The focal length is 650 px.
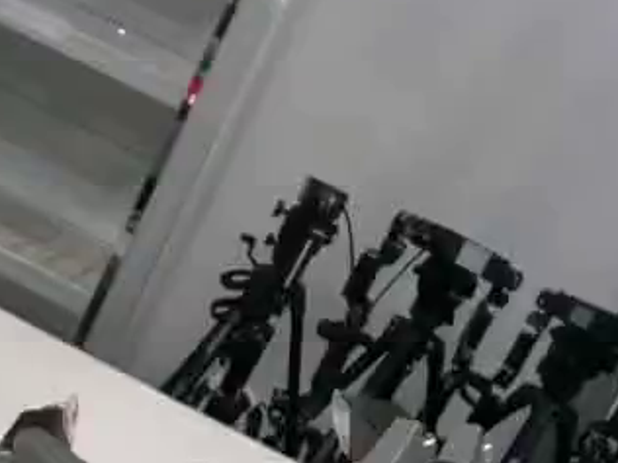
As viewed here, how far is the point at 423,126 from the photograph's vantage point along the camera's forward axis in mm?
1561

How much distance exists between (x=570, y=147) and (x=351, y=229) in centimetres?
52.6

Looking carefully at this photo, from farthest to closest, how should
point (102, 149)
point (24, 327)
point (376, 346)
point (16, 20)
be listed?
1. point (102, 149)
2. point (376, 346)
3. point (16, 20)
4. point (24, 327)

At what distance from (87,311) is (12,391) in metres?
0.418

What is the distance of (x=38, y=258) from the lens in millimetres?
1054

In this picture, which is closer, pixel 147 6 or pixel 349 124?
pixel 147 6

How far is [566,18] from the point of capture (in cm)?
156.9

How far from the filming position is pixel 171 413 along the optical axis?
0.593 meters

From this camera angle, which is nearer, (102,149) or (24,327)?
(24,327)

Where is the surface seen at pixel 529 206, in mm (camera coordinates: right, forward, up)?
(496, 1615, 54)

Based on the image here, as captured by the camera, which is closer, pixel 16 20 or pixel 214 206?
pixel 16 20

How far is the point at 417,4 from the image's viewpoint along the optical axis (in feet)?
5.019

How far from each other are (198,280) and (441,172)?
0.613m

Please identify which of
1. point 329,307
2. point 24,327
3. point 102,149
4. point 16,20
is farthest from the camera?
point 329,307

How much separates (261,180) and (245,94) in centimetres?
19.6

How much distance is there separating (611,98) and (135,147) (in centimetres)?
106.3

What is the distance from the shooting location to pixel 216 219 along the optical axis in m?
1.489

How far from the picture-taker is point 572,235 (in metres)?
1.634

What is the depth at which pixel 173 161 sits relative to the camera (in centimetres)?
135.0

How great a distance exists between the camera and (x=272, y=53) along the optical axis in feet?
4.867

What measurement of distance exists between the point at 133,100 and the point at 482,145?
79.6 cm

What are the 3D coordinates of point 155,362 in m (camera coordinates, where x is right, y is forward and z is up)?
(-0.366, 1.488, -0.311)

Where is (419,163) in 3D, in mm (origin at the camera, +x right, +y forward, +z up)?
(243, 1570, 154)
